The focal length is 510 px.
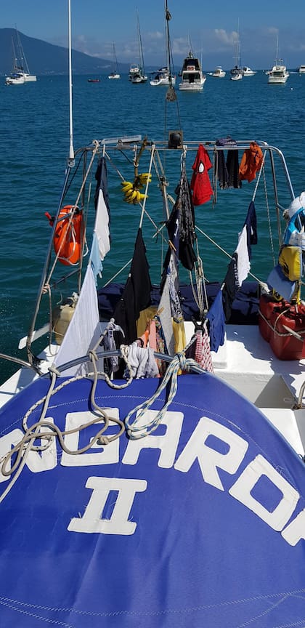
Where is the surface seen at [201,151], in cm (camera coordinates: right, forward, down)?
(80, 834, -264)

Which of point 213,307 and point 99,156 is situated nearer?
point 213,307

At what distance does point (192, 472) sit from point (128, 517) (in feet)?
1.60

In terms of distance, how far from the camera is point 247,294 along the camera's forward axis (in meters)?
10.4

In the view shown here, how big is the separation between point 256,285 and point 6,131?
39389 millimetres

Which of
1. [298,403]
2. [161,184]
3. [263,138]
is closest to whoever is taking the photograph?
[298,403]

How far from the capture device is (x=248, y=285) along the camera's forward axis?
35.8 ft

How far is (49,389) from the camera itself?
3.84 meters

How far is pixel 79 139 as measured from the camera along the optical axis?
38625 mm

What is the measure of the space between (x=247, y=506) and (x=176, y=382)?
99 centimetres

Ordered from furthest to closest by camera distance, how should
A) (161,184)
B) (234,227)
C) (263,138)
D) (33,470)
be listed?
1. (263,138)
2. (234,227)
3. (161,184)
4. (33,470)

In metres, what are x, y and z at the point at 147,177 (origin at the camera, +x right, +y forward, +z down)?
(-0.09, 8.01, -2.13)

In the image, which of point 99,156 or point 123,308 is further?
point 99,156

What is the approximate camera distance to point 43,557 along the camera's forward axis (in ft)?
9.64

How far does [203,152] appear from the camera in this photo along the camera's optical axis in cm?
838

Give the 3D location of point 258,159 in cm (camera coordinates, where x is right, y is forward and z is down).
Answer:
(176, 851, -256)

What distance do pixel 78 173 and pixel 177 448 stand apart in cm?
2515

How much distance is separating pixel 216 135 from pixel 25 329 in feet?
96.9

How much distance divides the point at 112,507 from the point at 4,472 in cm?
75

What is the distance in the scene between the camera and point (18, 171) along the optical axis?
29.3m

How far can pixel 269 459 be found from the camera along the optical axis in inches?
137

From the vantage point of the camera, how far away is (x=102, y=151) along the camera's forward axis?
27.2ft
